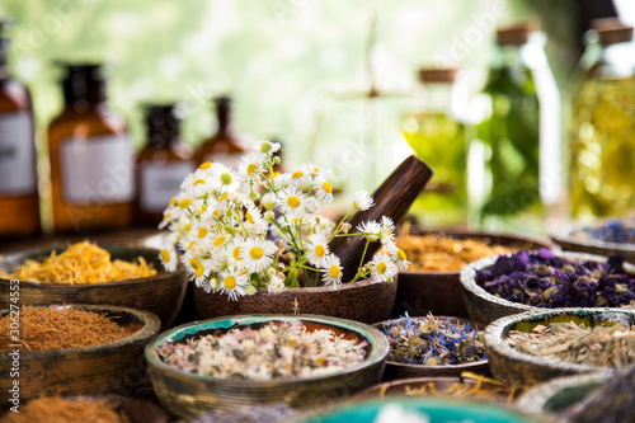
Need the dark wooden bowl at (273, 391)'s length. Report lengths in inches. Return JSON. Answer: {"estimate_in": 4.5}
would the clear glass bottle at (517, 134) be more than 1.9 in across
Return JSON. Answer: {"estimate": true}
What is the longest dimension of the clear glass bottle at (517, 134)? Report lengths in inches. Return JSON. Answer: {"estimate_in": 8.0}
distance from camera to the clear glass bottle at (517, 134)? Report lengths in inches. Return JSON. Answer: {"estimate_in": 41.1}
